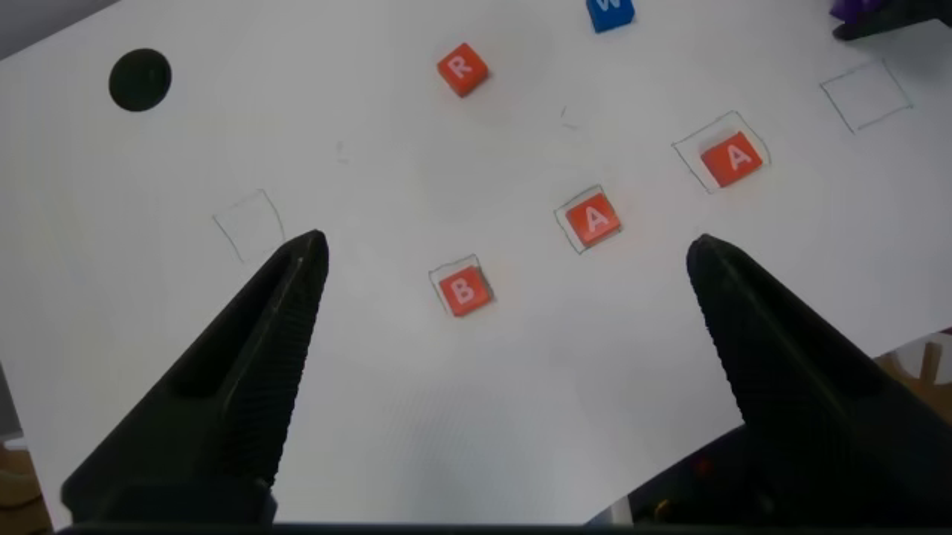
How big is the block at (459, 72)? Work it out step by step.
Actual span ≈ 3.3 cm
Edges: (447, 83), (480, 56)
Apparent span = √((480 − 447)² + (83 − 56)²) = 43 px
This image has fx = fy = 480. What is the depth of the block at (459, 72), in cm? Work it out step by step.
Distance = focal length × actual span / apparent span = 480 × 3.3 / 43 = 36.8 cm
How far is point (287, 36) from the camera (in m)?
0.415
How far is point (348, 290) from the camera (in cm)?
38.4
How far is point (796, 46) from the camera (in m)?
0.377
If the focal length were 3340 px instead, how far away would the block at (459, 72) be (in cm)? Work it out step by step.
Distance = focal length × actual span / apparent span = 3340 × 3.3 / 43 = 256.3 cm
